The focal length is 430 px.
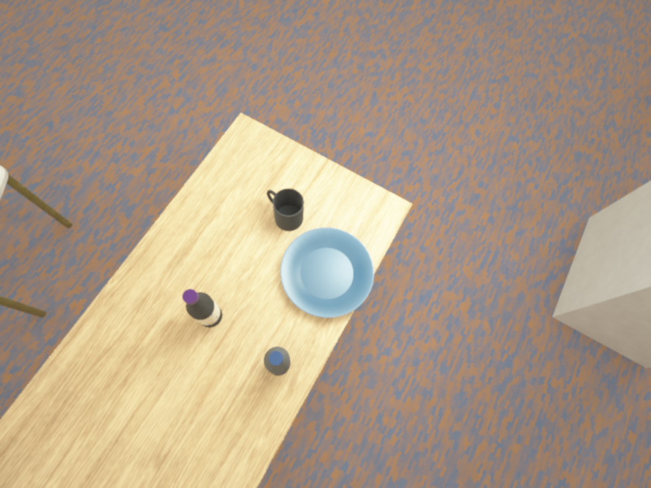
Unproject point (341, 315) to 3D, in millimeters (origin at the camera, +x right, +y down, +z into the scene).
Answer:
(41, 182, 1092)

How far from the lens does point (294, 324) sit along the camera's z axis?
110.1 cm

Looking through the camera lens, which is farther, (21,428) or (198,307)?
(21,428)

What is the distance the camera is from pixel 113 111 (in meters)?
2.02

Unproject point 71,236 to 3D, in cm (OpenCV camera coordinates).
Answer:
(-107.0, -3.3, 179.9)

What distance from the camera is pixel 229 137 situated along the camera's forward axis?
127.3cm

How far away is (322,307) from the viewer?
110.8 centimetres

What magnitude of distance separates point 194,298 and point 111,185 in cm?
127.3

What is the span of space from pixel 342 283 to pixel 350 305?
6.6cm

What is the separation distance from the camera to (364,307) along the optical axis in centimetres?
178.0

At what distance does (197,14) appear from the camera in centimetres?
224.6

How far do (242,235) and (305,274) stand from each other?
205mm

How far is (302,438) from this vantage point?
1.60 meters

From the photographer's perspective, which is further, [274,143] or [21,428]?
[274,143]

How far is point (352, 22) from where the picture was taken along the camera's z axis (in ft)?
7.54

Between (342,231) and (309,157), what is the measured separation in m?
0.26

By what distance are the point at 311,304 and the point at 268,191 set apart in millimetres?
319

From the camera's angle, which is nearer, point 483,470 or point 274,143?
point 274,143

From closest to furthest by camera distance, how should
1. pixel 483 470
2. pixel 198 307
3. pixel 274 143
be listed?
1. pixel 198 307
2. pixel 274 143
3. pixel 483 470

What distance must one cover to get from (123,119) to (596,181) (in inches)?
89.62

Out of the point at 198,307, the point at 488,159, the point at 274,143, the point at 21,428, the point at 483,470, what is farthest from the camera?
the point at 488,159

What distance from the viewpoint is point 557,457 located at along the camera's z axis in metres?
1.64

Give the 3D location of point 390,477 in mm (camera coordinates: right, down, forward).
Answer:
(238, 861, 1574)
